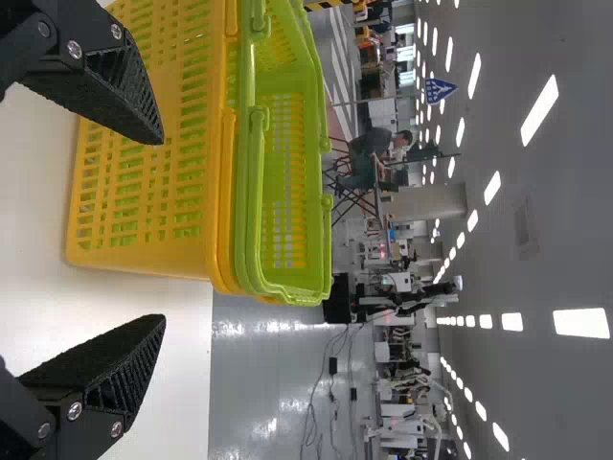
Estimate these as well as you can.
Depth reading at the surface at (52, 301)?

around 0.338 meters

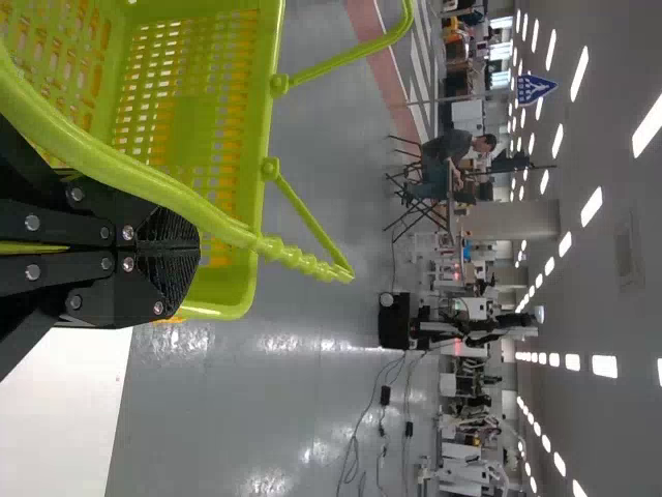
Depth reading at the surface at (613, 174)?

around 5.032 meters

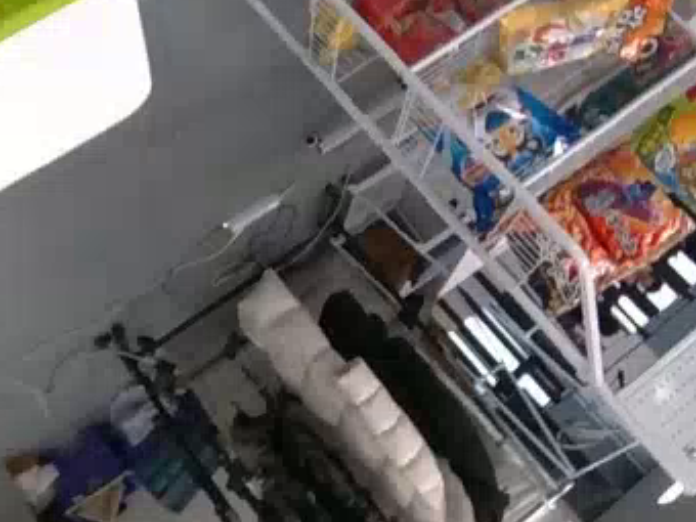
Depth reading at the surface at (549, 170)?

around 1.342 meters

